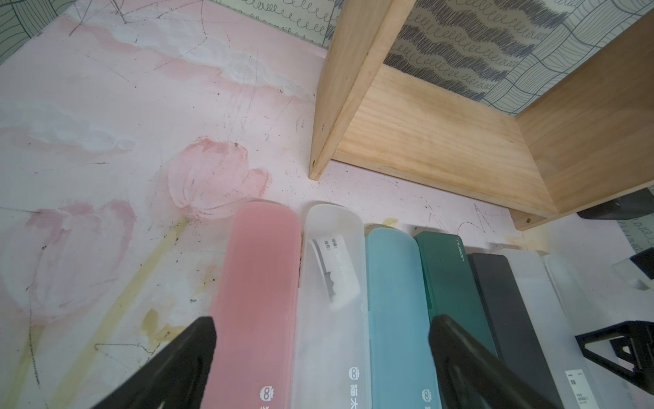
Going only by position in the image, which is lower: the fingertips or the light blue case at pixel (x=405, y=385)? The light blue case at pixel (x=405, y=385)
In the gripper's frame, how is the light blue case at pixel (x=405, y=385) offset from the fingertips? 8.1 cm right, 16.6 cm down, 6.0 cm forward
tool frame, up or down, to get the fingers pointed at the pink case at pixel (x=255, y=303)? Down
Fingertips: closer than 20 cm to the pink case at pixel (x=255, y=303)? Yes
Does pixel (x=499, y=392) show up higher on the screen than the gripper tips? No
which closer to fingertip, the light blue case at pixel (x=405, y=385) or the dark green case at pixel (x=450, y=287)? The light blue case
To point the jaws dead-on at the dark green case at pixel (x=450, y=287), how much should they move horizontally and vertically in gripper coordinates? 15.8 cm right, 13.0 cm down
